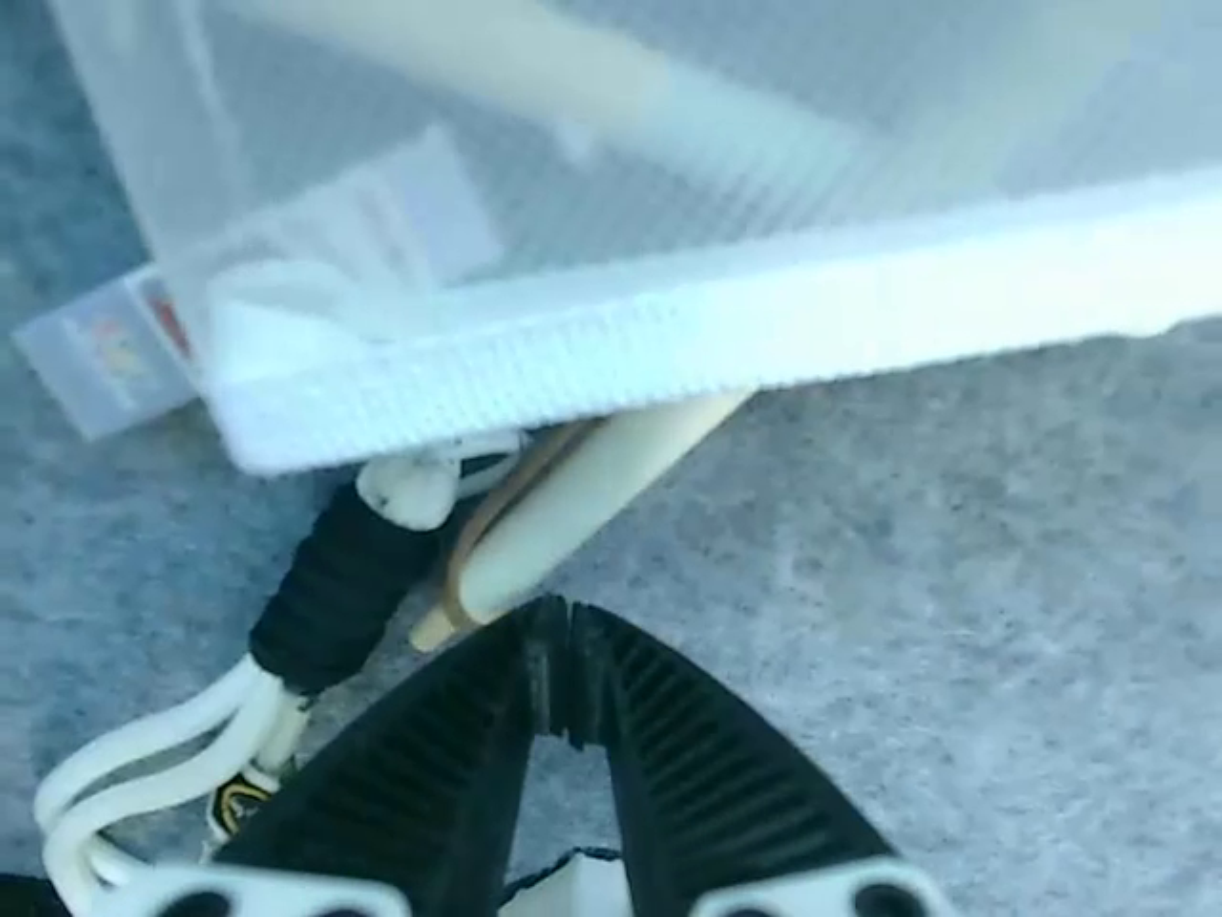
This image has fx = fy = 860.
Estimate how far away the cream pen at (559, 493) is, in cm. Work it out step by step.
Real span ≈ 1.5 cm
Edges: (525, 456), (594, 532)
Span in pixels = √((594 - 525)² + (532 - 456)²) = 103 px
Depth = focal length · real span / span in pixels = 860 · 1.5 / 103 = 12.5 cm
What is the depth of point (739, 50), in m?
0.102
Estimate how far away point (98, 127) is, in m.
0.107
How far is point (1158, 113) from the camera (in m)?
0.105
